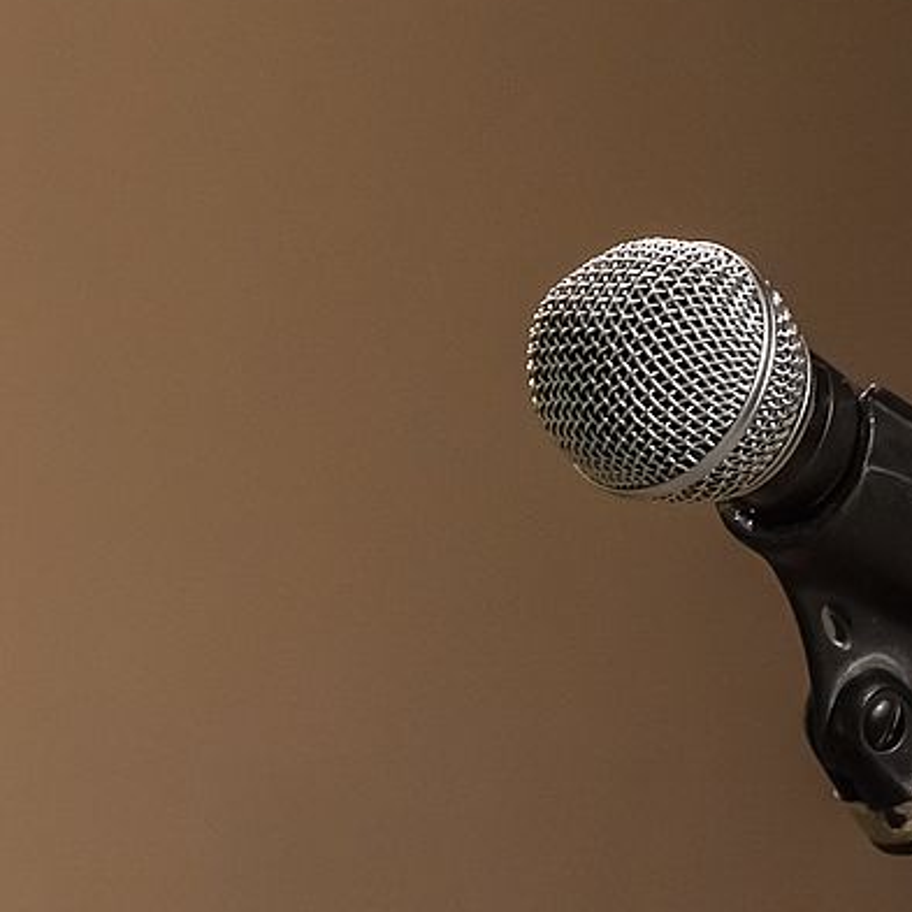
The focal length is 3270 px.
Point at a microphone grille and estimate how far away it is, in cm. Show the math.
Pixel: (669, 372)
Edges: (537, 312), (799, 428)
Size in pixels = √((799 - 537)² + (428 - 312)²) = 287 px
Physical size ≈ 5.3 cm
Depth = focal length × physical size / size in pixels = 3270 × 5.3 / 287 = 60.4 cm
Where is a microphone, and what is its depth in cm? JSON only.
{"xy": [834, 481], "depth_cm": 62.2}
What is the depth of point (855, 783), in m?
0.631
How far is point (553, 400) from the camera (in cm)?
61.5
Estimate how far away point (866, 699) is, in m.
0.630
